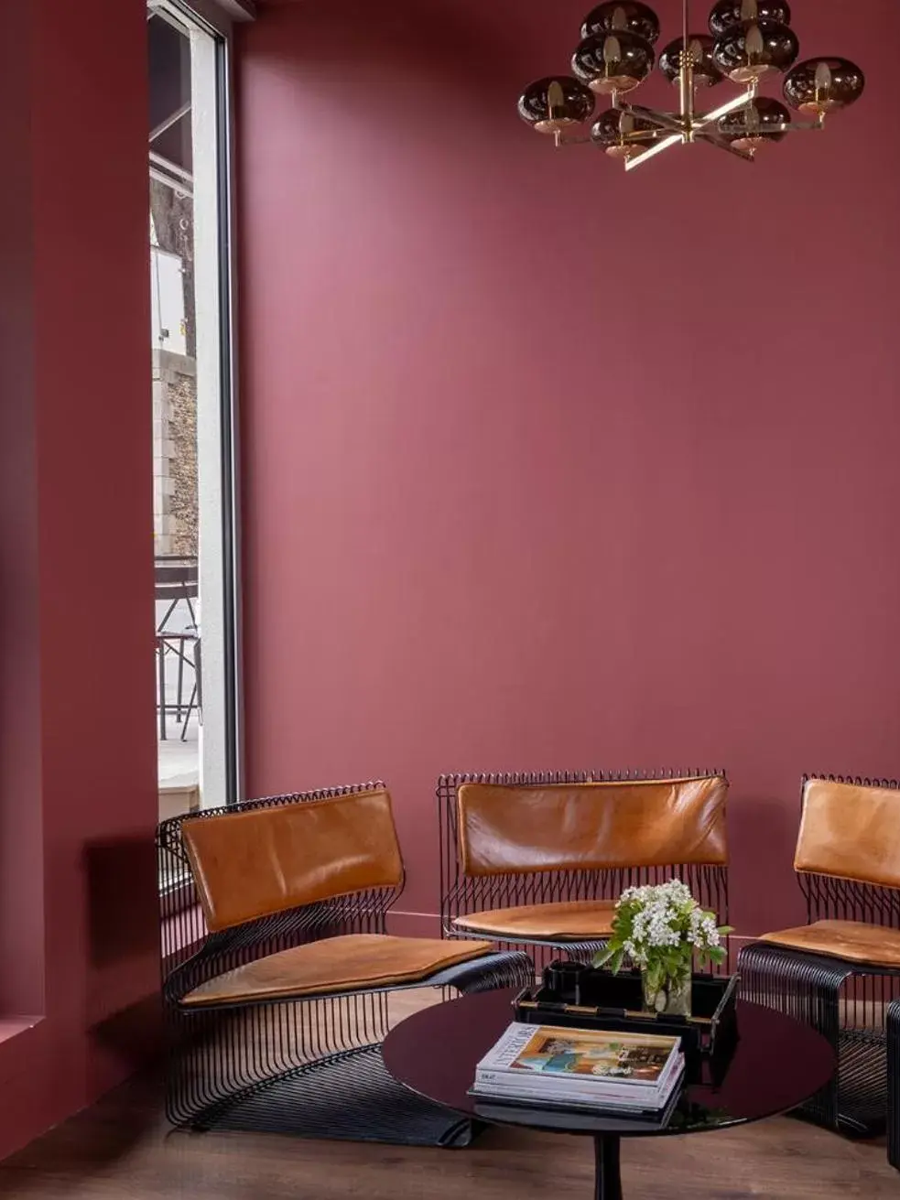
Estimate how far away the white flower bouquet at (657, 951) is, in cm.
293.9
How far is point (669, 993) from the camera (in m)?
2.94
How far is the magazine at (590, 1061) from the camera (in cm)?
260.5
